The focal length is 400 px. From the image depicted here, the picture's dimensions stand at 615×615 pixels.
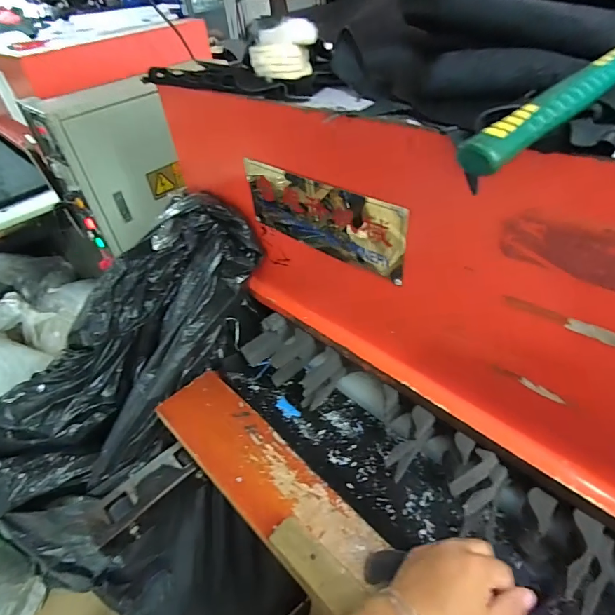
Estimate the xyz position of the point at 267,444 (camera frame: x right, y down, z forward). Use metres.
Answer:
(-0.061, 0.208, 0.606)

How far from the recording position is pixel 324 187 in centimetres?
49.2

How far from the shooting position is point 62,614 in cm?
127.3

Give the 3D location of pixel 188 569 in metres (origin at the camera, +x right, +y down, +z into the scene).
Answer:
(-0.259, 0.569, 0.872)

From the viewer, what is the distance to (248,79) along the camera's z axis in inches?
20.78

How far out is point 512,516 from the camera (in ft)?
1.602

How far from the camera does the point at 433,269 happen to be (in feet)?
1.463

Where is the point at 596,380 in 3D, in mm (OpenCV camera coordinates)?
(262, 66, 369)

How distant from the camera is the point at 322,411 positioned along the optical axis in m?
0.653

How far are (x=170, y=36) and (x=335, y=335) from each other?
1.161m

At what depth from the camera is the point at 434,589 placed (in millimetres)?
343

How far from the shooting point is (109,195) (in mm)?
1015

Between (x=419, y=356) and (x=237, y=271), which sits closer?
(x=419, y=356)

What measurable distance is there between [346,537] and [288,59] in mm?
601

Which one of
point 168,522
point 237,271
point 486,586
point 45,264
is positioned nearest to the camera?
point 486,586

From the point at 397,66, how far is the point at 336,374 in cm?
43.6

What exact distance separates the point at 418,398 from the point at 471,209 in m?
0.270

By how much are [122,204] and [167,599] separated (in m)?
0.967

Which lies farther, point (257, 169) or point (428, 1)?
point (257, 169)

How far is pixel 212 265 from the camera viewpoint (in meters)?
0.652

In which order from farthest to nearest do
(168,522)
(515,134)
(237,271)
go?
(168,522) > (237,271) > (515,134)

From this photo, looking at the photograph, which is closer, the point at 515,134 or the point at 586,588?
the point at 515,134

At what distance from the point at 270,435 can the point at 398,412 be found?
0.198 meters
